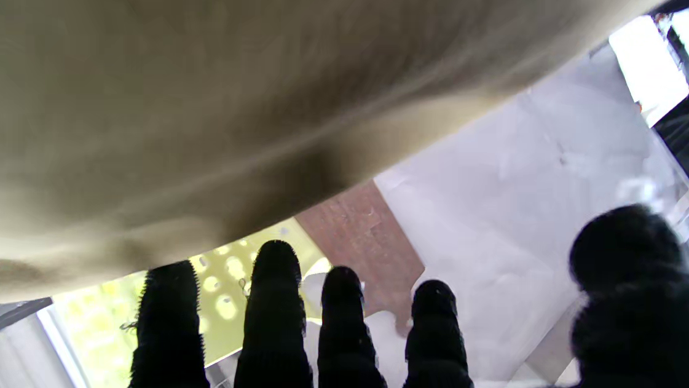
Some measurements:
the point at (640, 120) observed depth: 988 mm.
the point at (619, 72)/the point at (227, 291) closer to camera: The point at (227, 291).
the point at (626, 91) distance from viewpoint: 1001 mm.
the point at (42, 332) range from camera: 410 mm.
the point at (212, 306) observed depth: 214 mm.
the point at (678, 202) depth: 954 mm.
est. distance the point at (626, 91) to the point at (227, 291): 1277 mm.
